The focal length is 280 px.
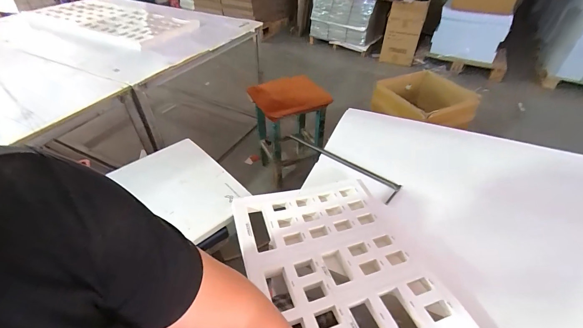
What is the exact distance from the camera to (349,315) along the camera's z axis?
507 millimetres

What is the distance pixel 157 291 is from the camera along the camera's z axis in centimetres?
26.0

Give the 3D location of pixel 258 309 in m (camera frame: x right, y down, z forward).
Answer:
(-0.039, 0.171, 0.328)

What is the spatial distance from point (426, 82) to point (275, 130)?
0.818 m

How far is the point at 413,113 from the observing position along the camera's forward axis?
3.914 feet

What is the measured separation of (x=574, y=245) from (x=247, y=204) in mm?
845

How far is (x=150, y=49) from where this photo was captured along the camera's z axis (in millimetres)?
1246

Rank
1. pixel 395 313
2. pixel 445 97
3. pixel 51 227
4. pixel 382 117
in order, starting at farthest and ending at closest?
pixel 445 97, pixel 382 117, pixel 395 313, pixel 51 227

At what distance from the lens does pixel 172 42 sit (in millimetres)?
1305

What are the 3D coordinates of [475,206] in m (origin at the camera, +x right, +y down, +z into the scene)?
(0.505, 0.117, 0.765)

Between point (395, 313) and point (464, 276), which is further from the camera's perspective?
point (464, 276)

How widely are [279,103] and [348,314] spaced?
901mm

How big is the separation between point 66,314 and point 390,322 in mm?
488

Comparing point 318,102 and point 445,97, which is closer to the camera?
point 318,102

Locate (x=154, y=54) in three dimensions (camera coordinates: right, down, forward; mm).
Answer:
(-609, -488, 1237)

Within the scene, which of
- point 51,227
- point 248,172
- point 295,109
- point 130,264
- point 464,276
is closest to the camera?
point 51,227

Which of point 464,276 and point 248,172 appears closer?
point 464,276

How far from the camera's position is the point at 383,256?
612 millimetres

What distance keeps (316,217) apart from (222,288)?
16.56 inches

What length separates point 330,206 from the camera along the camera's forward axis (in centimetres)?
72.9

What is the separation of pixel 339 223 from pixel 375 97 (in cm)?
81.7

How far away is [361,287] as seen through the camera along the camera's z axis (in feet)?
1.801

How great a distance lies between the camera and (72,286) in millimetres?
192
